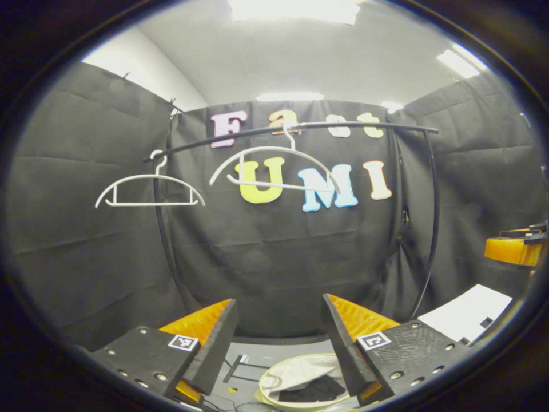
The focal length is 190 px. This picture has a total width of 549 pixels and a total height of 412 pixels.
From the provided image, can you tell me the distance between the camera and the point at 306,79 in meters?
2.033

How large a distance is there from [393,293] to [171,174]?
1766mm

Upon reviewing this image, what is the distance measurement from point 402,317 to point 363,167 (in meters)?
1.230

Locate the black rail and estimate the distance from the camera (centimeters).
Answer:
(311, 126), 44.3 centimeters

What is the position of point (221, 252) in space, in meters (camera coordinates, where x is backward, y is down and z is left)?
(-1.061, 0.326, 0.331)

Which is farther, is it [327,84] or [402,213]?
[327,84]

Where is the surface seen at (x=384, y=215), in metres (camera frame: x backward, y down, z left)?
(-1.100, 0.072, -0.755)

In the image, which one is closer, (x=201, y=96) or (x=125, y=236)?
(x=125, y=236)

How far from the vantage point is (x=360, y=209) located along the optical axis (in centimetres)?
110.6

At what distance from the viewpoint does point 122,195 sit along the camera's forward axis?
0.712 metres

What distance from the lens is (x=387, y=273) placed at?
1067 millimetres

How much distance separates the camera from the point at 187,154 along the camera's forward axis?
1.094 metres

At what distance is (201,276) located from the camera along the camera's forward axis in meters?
1.037

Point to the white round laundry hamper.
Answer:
(277, 379)

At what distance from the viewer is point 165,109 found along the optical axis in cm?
104.9

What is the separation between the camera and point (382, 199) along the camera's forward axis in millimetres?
1112

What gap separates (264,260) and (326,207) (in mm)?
530

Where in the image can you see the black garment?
(311, 392)

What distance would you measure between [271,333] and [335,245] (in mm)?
854

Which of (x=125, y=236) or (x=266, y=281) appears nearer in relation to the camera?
(x=125, y=236)
